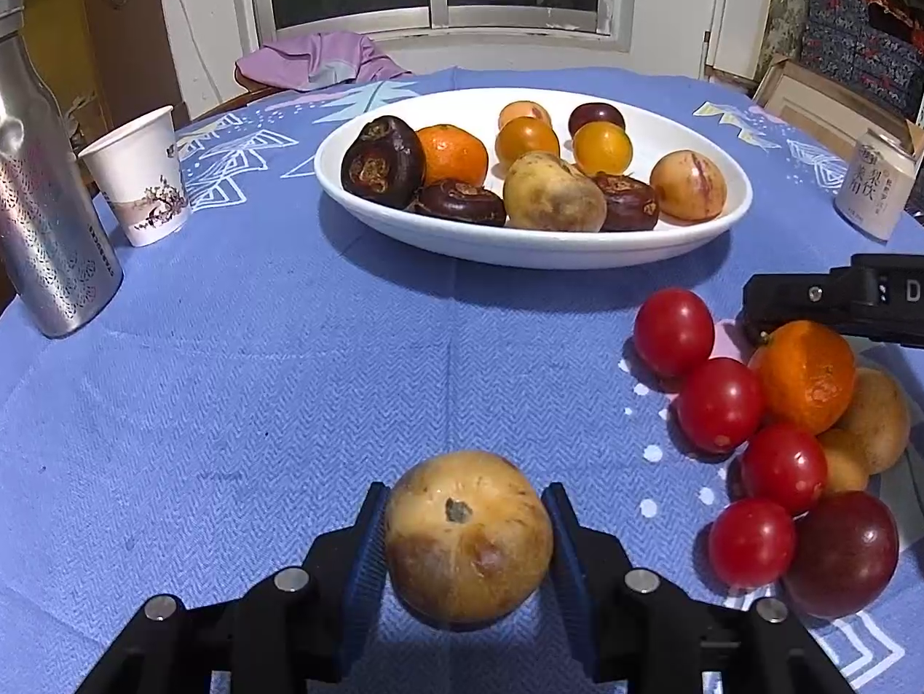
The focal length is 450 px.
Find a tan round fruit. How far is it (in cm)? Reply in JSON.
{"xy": [468, 537], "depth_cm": 9.3}
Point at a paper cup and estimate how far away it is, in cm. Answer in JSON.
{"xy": [141, 175], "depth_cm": 20.6}
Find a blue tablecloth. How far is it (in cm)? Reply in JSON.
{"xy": [255, 373], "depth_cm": 16.3}
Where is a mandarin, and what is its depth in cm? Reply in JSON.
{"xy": [802, 377], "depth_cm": 11.4}
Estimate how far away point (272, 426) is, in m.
0.15
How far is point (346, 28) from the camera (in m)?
1.02
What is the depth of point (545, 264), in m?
0.17
